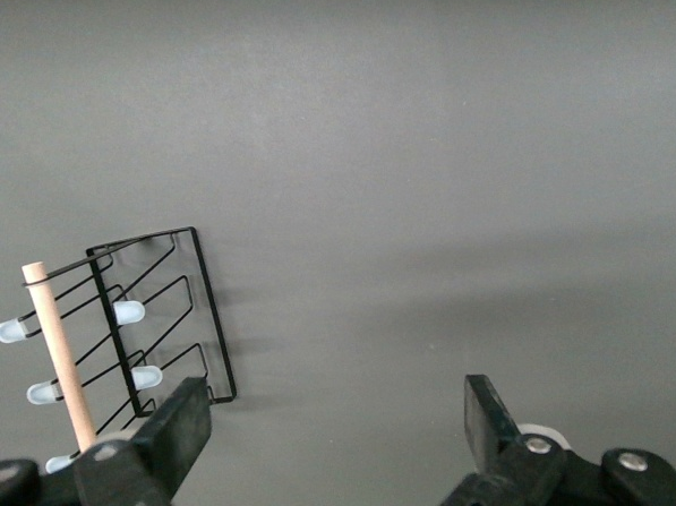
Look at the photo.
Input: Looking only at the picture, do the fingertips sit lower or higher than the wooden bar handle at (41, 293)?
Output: Lower.
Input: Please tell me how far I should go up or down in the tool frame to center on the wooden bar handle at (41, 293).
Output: Up: 0.6 in.
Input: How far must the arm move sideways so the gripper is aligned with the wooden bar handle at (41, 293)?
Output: Left: 8.1 in.
